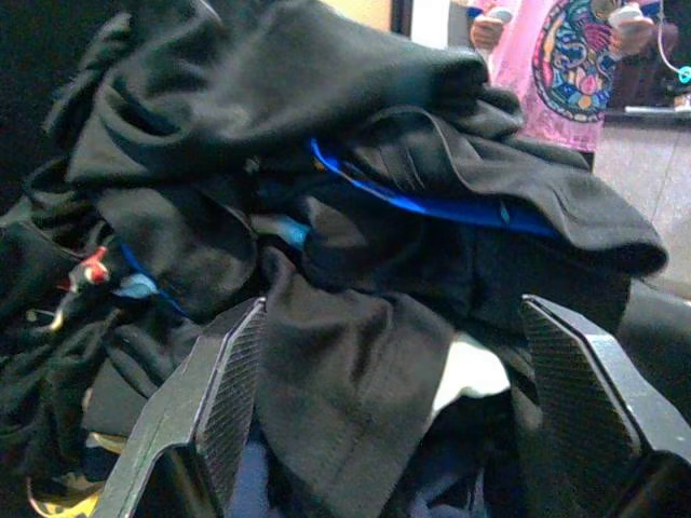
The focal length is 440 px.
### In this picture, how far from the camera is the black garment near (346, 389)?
roughly 147 millimeters

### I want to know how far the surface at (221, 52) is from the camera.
roughly 175 millimeters

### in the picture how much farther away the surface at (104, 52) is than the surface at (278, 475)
roughly 47 millimeters

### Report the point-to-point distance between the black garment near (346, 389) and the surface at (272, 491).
roughly 53 millimeters

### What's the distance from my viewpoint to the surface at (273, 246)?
roughly 186 millimeters

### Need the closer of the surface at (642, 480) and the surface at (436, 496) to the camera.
the surface at (642, 480)

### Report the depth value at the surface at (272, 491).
roughly 162 millimeters

